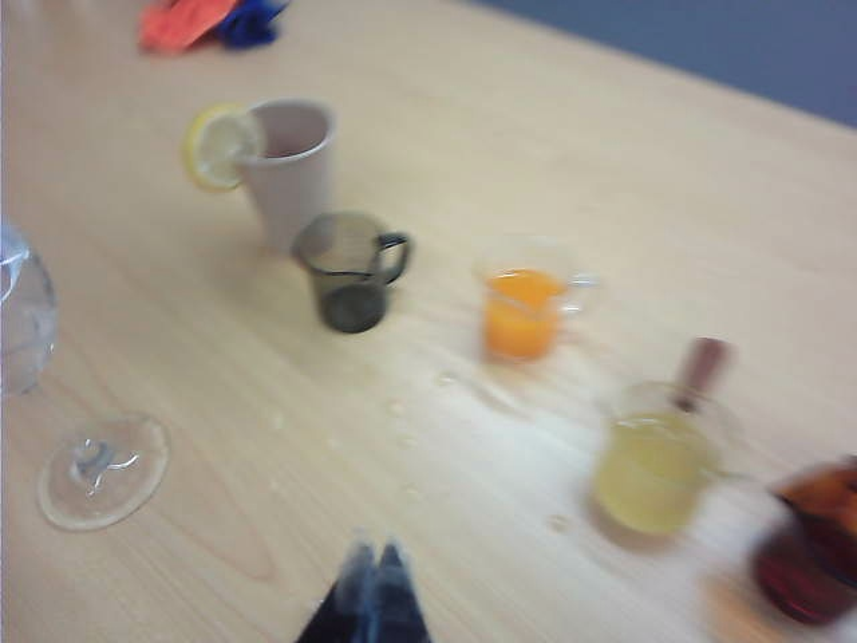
**Determine the physical width of the smoky dark-grey measuring cup @ (352, 273). Roughly is fine.**
About 7 cm.

